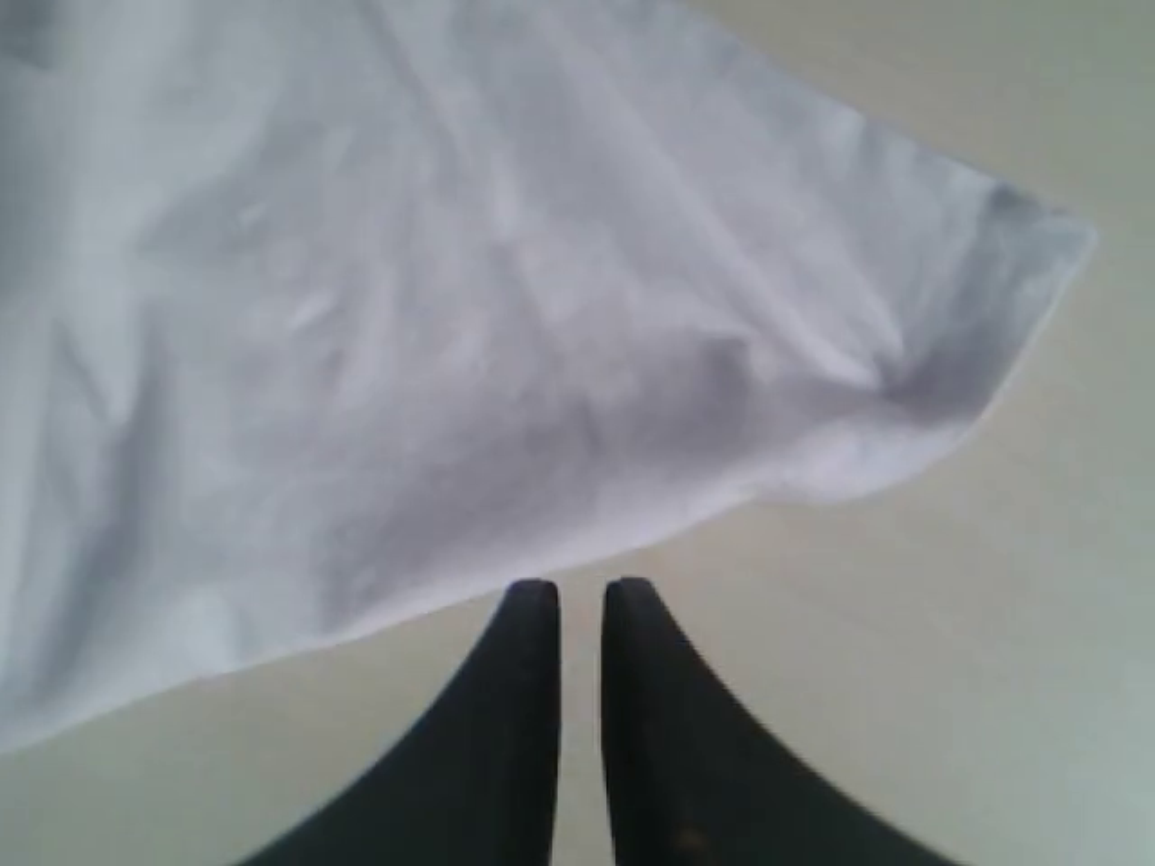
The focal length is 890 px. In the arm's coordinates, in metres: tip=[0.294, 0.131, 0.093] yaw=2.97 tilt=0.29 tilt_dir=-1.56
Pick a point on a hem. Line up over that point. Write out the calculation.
Hem: pixel (544, 543)
Going straight down, the gripper lands at: (595, 498)
Offset right in the picture ≈ -0.013 m
Offset up in the picture ≈ -0.012 m
Picture right, in the arm's axes = (cos(yaw), sin(yaw)) = (cos(2.97), sin(2.97)) = (-0.985, 0.171)
Picture up, in the arm's axes = (-sin(yaw), cos(yaw)) = (-0.171, -0.985)
Move = offset right * picture right + offset up * picture up = -0.013 * (-0.985, 0.171) + (-0.012) * (-0.171, -0.985) = (0.015, 0.010) m
Target = tip + move = (0.294, 0.131) + (0.015, 0.010) = (0.309, 0.141) m
Distance to move = sqrt(0.015^2 + 0.010^2) = 0.018 m
Lined up already (within 0.02 m)? 0.018 < 0.02, so yes
